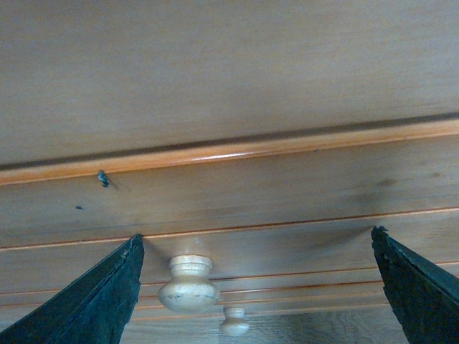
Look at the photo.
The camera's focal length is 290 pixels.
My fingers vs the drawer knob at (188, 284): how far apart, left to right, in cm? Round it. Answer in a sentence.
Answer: Taken left-right from the claw, the drawer knob at (188, 284) is located 2 centimetres to the left.
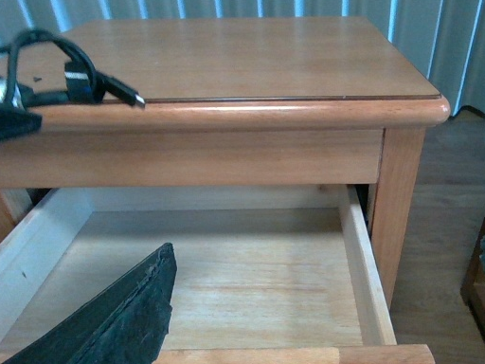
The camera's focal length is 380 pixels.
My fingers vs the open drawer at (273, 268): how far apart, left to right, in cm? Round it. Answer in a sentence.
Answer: Taken left-right from the claw, the open drawer at (273, 268) is located 3 centimetres to the left.
